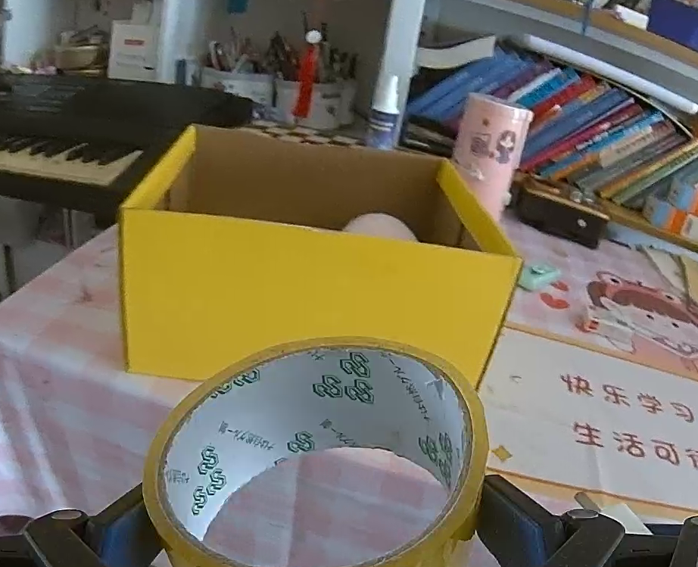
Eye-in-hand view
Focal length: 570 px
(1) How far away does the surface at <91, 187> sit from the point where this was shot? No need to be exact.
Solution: 609 millimetres
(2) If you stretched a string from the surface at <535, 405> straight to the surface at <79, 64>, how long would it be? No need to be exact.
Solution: 1062 millimetres
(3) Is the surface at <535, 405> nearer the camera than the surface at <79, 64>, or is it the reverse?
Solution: the surface at <535, 405>
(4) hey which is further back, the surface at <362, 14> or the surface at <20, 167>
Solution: the surface at <362, 14>
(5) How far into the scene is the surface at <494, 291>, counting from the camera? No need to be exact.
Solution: 334 millimetres
